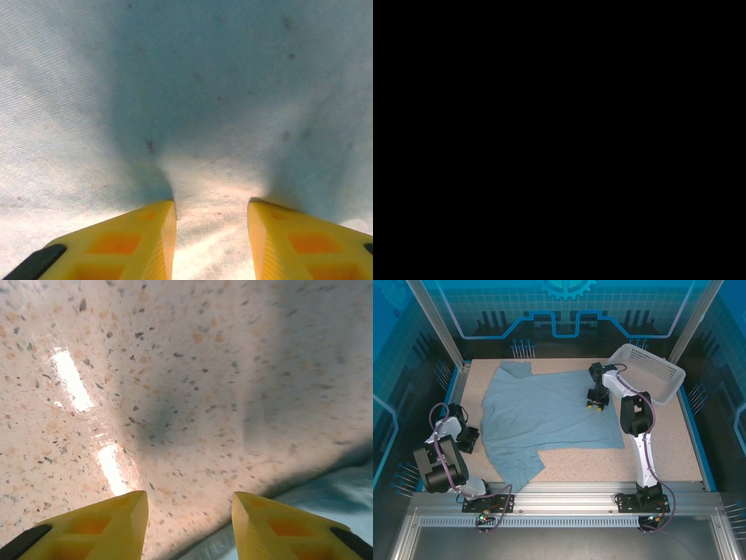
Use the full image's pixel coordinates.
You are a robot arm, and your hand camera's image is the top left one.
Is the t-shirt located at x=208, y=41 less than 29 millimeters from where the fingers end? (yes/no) no
